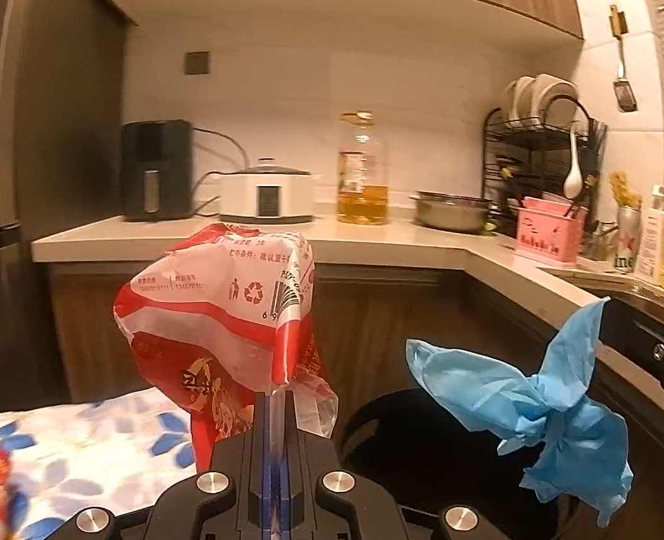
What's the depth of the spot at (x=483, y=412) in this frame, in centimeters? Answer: 17.0
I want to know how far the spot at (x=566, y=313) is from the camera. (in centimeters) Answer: 46.6
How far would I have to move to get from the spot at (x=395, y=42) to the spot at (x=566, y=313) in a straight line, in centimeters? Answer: 116.1
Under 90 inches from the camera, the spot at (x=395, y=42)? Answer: yes
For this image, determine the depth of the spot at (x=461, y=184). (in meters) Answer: 1.373
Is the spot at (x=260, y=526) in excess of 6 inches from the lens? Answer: no
